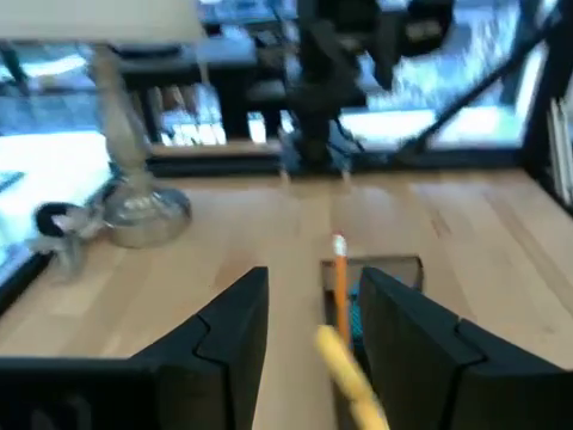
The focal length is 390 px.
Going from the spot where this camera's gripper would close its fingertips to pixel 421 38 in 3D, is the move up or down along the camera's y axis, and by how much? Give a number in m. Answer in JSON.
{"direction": "up", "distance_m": 0.192}

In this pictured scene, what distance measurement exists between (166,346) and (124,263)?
1.610 feet

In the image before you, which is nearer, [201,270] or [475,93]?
[201,270]

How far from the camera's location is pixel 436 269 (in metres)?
0.469

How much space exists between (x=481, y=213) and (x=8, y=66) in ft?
7.577

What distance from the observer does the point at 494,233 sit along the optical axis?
1.720ft

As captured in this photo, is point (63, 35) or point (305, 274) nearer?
point (63, 35)

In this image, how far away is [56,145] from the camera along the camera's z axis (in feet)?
10.861

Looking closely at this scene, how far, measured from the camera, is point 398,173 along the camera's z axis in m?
0.689

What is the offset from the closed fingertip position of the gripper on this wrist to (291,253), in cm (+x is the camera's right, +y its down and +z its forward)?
(0.1, 3.1, 40.0)

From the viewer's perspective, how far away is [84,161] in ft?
9.785

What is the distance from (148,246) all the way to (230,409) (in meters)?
0.508

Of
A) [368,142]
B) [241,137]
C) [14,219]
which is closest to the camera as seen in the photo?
[368,142]

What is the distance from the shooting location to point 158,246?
1.762ft

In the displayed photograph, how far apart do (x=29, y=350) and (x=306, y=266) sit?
0.318 metres

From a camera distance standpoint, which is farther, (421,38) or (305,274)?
(305,274)

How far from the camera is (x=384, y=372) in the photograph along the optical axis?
0.083m

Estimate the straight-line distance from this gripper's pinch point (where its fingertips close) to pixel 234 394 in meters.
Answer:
0.046

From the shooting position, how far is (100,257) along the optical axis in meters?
0.521

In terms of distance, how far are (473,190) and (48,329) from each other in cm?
62.1

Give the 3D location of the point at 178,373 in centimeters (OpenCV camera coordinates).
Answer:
(-1.1, 1.6, 3.9)

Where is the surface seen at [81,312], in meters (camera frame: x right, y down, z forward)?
(-0.236, 0.112, 0.432)

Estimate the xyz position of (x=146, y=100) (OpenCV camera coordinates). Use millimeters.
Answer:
(-777, -630, 2107)

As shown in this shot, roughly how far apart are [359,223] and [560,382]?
52.7 centimetres

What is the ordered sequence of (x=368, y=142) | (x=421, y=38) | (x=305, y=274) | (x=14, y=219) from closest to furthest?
(x=421, y=38) → (x=305, y=274) → (x=368, y=142) → (x=14, y=219)

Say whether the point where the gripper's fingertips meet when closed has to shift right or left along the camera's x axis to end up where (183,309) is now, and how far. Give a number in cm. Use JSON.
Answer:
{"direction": "left", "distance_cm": 12.2}

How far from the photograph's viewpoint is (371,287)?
0.304 ft
